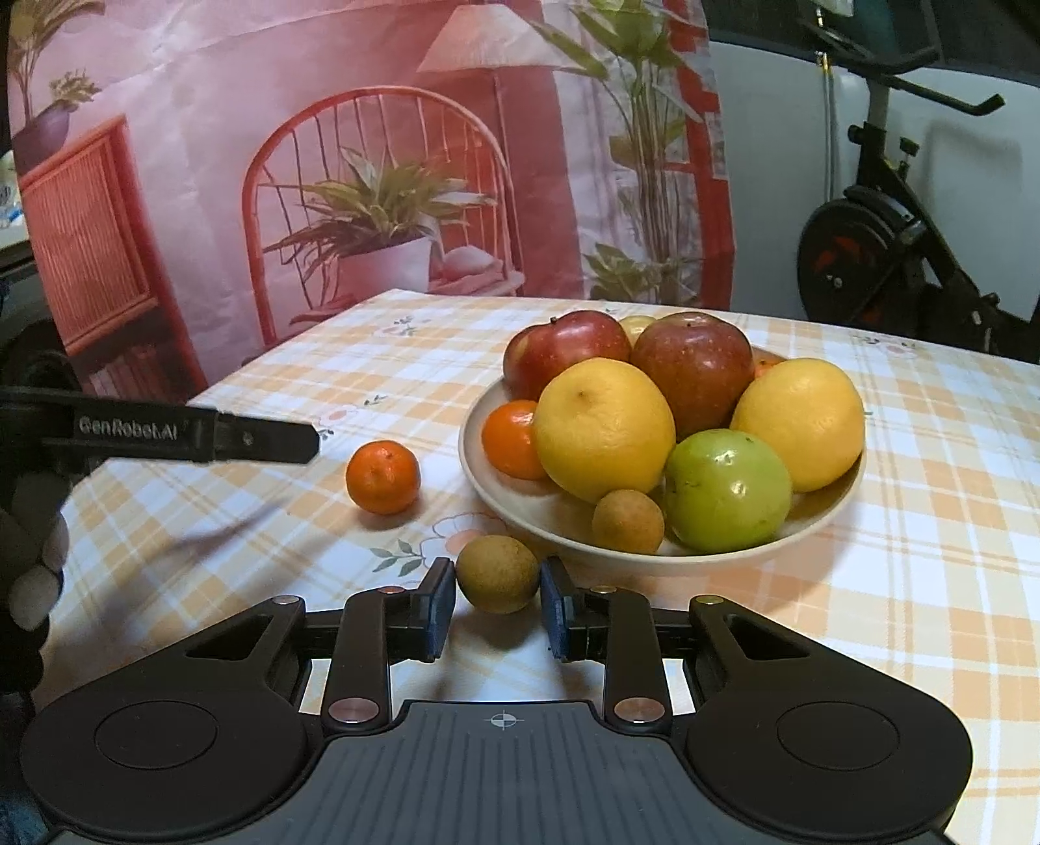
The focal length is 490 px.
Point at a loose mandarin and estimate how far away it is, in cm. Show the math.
Pixel: (382, 476)
Edge pixels: (380, 440), (385, 516)
Size in pixels = √((385 - 380)² + (516 - 440)²) = 76 px
Real size ≈ 3.6 cm
Depth = focal length · real size / size in pixels = 490 · 3.6 / 76 = 23.2 cm
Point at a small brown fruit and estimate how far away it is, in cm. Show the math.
Pixel: (498, 574)
Edge pixels: (498, 534), (498, 613)
Size in pixels = 613 - 534 = 79 px
Real size ≈ 2.3 cm
Depth = focal length · real size / size in pixels = 490 · 2.3 / 79 = 14.3 cm
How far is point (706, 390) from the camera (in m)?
0.20
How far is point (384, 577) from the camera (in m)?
0.20
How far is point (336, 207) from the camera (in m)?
0.60
